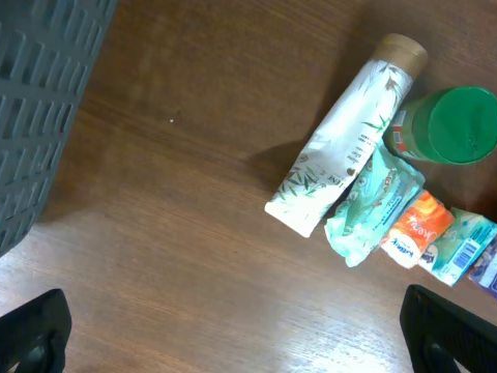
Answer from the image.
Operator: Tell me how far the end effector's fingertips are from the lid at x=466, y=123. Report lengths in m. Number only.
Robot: 0.281
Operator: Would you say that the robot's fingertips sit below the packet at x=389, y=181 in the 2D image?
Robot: yes
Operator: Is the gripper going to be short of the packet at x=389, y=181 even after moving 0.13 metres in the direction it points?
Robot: yes
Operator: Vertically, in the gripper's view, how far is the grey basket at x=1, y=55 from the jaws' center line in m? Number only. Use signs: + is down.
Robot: -0.058
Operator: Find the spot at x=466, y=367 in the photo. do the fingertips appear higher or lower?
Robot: higher
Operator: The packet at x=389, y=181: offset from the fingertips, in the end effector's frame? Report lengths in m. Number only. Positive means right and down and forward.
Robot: (0.150, 0.068, 0.229)
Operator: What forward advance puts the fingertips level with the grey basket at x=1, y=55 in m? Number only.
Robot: 0.114
